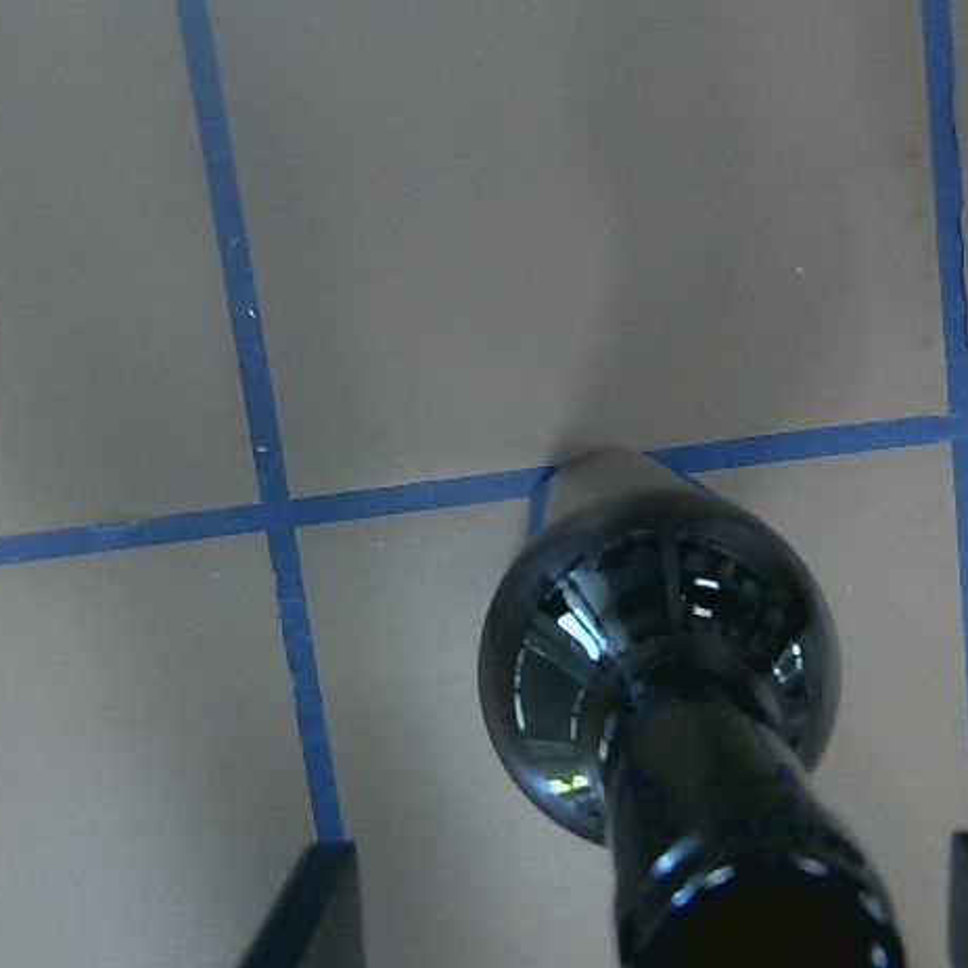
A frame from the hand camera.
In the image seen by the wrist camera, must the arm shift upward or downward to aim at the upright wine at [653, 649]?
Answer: up
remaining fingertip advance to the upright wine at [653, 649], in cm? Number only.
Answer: 1.2
